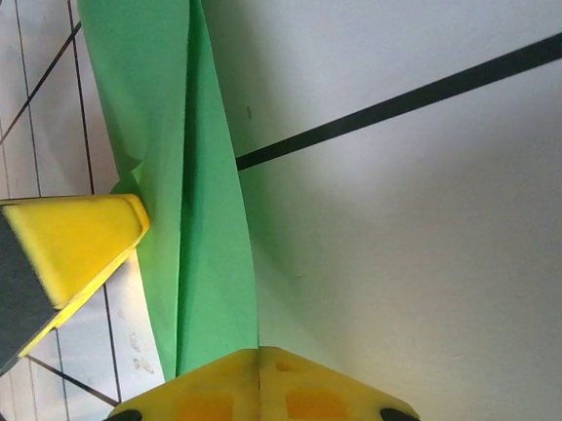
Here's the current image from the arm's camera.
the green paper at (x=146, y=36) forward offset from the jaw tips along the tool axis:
8.8 cm
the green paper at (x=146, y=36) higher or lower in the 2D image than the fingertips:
Higher
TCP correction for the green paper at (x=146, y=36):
Left 4.0 cm, up 7.3 cm
